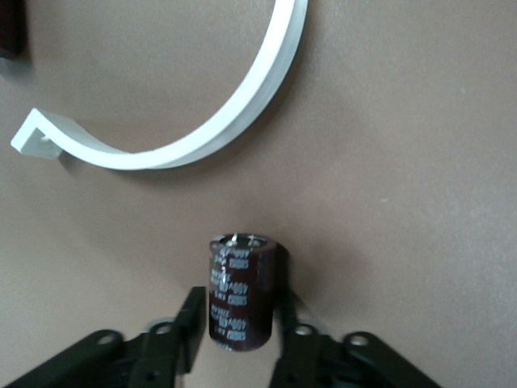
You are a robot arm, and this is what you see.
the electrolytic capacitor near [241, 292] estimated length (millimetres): 49
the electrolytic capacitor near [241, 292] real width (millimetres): 27
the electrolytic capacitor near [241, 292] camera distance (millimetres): 126
